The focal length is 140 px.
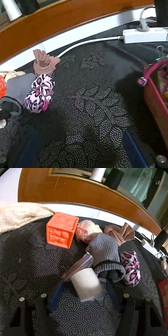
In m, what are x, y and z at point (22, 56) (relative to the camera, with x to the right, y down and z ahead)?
(-0.233, -0.108, 0.495)

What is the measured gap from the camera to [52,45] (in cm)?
50.7

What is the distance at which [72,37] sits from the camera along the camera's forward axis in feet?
1.677

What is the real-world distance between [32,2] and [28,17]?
2.14 inches

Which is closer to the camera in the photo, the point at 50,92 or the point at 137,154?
the point at 137,154

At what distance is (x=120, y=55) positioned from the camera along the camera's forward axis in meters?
0.345

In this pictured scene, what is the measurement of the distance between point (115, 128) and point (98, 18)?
1.420ft

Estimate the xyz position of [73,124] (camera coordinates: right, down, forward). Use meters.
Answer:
(-0.017, 0.067, 0.225)

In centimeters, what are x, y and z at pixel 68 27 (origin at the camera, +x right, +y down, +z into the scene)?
(-5.6, -20.7, 48.3)

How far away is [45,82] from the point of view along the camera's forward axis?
28.0cm

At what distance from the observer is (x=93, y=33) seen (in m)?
0.524

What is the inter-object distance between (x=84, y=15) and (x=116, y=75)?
0.305 m

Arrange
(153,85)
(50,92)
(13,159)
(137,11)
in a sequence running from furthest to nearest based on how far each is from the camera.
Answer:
(137,11), (50,92), (153,85), (13,159)

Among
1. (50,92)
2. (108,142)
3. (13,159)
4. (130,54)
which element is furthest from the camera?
(130,54)

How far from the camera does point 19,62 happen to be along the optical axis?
504mm

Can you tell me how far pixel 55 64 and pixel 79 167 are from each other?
0.980 ft

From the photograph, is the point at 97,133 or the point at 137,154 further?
the point at 97,133

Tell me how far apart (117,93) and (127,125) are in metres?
0.070

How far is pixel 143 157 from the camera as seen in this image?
0.070m

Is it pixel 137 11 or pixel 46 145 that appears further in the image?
pixel 137 11

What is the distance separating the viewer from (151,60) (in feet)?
0.964

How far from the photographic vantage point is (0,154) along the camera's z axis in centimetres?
21.2

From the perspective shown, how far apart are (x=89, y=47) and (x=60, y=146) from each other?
0.318 m
